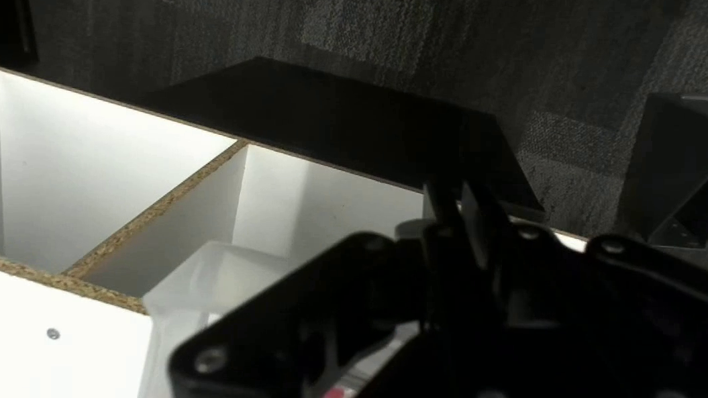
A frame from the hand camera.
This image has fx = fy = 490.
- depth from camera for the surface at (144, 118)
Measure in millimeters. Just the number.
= 566
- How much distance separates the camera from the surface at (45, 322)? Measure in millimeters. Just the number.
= 289
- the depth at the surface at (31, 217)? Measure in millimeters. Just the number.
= 641
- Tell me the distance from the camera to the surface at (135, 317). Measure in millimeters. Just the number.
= 278
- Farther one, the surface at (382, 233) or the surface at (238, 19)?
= surface at (238, 19)
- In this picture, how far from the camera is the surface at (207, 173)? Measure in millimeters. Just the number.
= 460
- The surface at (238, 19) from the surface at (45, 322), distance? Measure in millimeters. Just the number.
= 839
